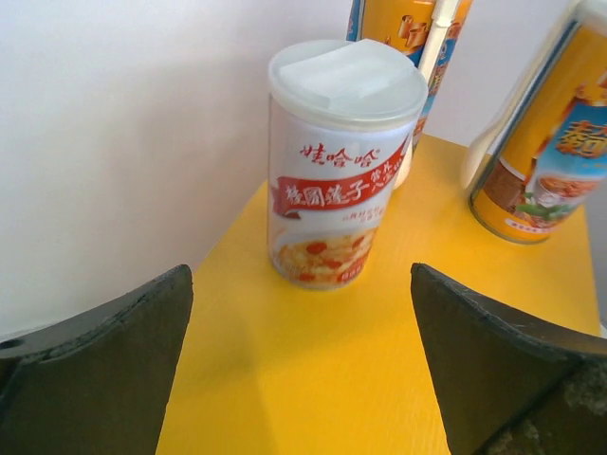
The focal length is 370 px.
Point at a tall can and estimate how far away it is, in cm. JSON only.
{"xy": [346, 100], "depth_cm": 13.6}
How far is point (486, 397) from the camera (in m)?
0.086
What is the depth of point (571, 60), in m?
0.187
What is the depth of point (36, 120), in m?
0.337
